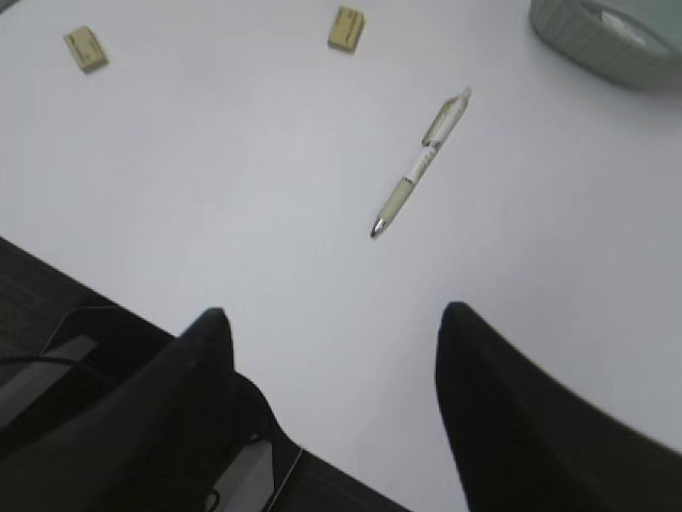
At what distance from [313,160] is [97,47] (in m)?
0.191

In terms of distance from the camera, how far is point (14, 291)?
3.431ft

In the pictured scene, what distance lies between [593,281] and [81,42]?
1.445ft

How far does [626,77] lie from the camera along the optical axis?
1.309 ft

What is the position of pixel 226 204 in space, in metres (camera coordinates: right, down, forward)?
(-0.092, -0.025, 0.413)

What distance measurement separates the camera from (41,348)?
3.399 feet

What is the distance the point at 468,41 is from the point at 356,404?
0.988 feet

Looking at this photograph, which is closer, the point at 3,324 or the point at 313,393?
the point at 313,393

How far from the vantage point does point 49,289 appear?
3.439 ft

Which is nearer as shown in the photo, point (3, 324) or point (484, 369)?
point (484, 369)

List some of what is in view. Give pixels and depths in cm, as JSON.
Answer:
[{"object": "white pen", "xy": [423, 159], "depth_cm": 40.8}]

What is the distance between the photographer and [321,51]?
42.5 centimetres

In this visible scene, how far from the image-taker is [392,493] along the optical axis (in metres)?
0.391

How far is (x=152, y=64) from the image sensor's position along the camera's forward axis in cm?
42.5

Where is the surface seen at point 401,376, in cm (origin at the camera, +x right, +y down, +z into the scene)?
(4.4, 10.7, 39.9)

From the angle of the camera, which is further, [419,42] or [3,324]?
[3,324]

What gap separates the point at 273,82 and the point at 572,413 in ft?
1.271

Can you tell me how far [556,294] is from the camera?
0.404m
